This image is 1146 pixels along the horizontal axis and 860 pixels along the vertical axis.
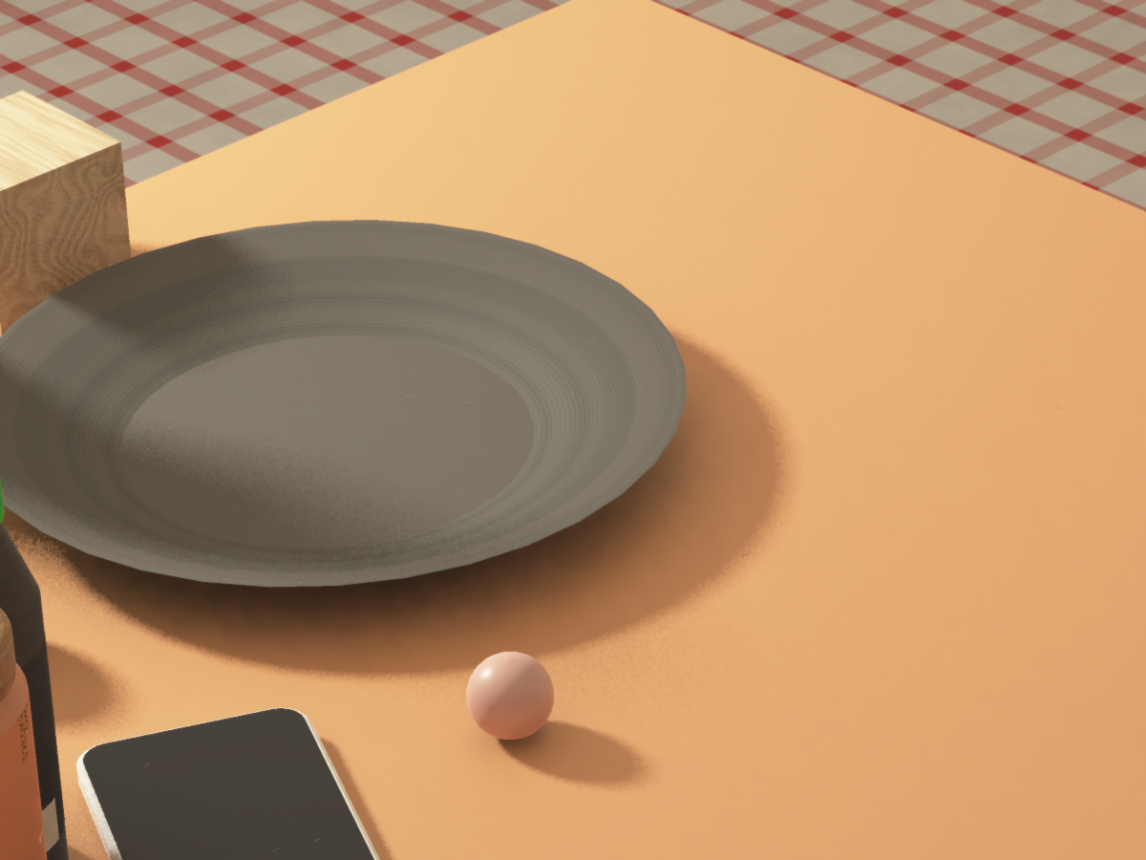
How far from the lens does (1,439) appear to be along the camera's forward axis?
1.396 m

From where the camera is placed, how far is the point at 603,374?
56.39 inches

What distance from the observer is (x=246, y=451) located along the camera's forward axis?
4.636ft

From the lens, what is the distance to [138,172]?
3.020m

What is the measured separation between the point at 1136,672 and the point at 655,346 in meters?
0.222

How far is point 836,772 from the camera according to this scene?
1256mm

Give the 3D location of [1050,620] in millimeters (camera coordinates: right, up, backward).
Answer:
(147, -59, -1322)

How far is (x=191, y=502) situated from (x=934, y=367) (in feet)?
0.853

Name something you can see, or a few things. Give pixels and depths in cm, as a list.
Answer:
- plate (330, 402): 143.9 cm

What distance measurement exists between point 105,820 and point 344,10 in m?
2.056

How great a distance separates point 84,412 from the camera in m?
1.428

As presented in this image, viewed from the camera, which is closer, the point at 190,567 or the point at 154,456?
the point at 190,567

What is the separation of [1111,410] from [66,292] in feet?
1.175

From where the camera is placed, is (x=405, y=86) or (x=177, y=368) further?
(x=405, y=86)

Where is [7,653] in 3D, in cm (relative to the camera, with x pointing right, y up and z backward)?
(-14.5, -5.7, -109.9)

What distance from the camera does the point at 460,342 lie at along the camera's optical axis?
57.83 inches

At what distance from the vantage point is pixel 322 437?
4.658 ft

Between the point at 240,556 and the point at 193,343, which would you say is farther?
the point at 193,343
